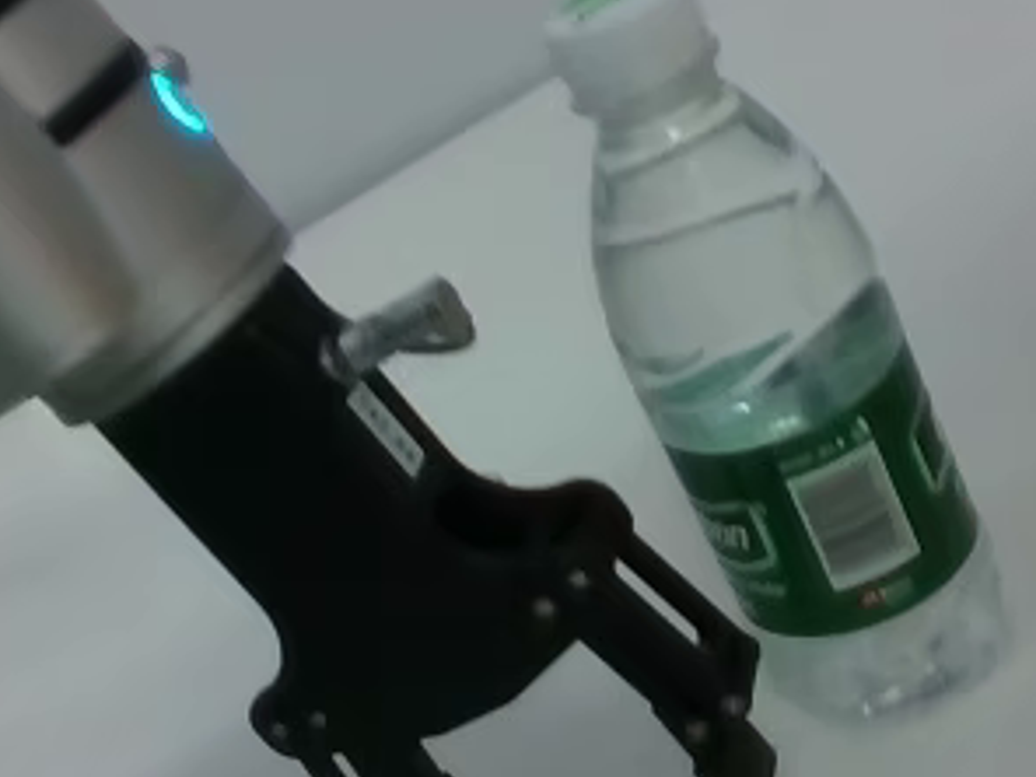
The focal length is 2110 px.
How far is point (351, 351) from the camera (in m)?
0.41
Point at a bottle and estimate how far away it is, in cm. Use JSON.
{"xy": [747, 299], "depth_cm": 44.1}
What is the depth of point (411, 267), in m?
0.86
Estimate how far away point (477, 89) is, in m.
0.98
